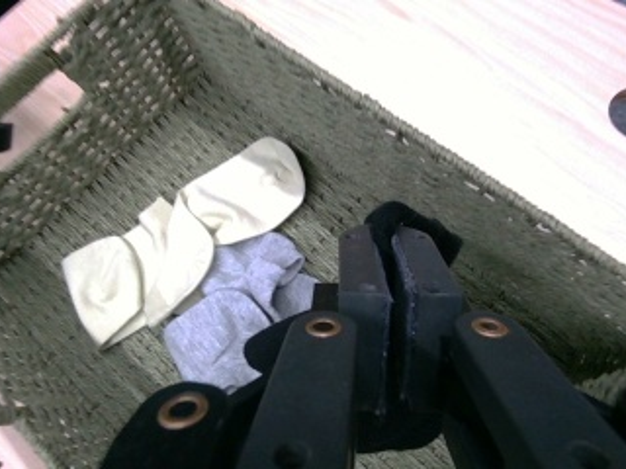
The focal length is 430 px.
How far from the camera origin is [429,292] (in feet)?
0.251

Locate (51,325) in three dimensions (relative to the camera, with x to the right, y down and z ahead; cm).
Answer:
(-19.9, 7.0, 33.9)

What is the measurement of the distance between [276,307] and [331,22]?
0.265m

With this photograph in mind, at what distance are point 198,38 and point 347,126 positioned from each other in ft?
0.488

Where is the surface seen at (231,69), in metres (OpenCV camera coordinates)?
(-0.061, -0.125, 0.325)

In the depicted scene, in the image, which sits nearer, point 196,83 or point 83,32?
point 83,32

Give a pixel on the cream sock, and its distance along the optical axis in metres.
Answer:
(184, 235), 0.321 metres

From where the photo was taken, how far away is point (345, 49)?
0.378 meters

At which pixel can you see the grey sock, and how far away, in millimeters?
[227,311], 288 millimeters

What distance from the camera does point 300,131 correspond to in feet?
1.076

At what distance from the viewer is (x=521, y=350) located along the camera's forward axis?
6.4 cm

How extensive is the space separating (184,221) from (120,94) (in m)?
0.110

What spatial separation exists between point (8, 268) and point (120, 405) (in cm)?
15.2

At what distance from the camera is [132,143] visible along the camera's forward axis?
14.77 inches

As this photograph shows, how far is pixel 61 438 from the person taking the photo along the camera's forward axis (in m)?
0.262

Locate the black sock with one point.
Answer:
(403, 223)

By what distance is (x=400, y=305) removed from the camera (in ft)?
0.287

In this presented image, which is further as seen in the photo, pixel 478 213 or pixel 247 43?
pixel 247 43

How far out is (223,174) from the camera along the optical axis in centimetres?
34.6

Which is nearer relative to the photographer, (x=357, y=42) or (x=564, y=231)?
(x=564, y=231)
